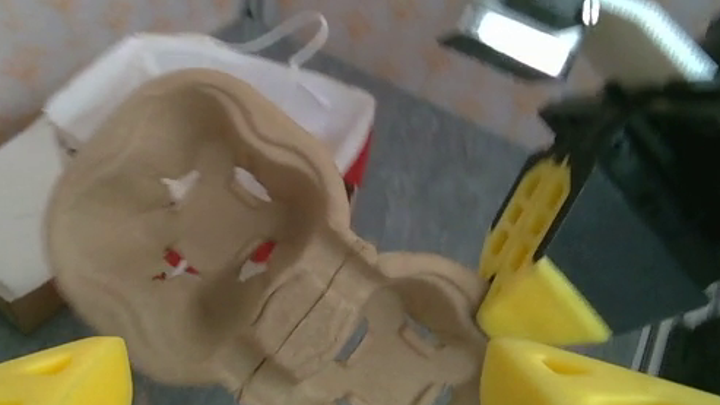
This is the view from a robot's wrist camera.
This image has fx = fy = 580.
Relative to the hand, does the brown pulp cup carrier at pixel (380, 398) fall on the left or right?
Looks like right.
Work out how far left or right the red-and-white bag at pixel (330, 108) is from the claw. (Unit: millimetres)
Around 20 mm to the right.
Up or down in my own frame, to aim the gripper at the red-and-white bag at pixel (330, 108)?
To aim directly at the red-and-white bag at pixel (330, 108), the end effector must shift, in its own frame, down.
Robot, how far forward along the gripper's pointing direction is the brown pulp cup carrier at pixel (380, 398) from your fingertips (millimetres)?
The brown pulp cup carrier at pixel (380, 398): 102 mm.
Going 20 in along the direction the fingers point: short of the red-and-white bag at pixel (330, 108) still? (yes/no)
No
